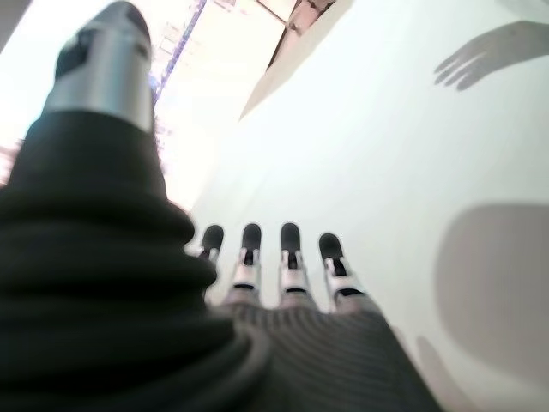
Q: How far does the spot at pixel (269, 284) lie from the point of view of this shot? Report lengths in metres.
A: 0.482 meters
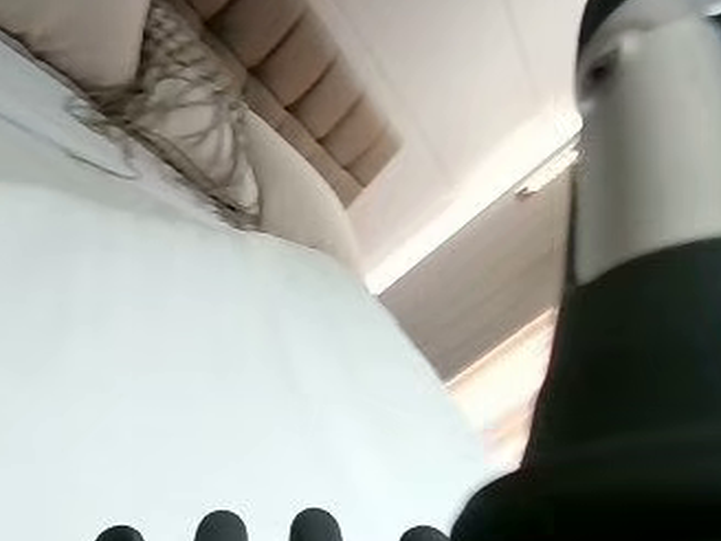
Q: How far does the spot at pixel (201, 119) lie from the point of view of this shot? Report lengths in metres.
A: 1.280 meters
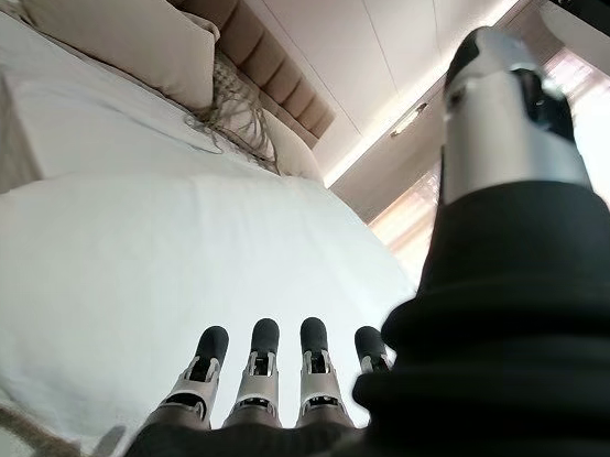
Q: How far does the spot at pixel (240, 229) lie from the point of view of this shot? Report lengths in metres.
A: 0.555 meters
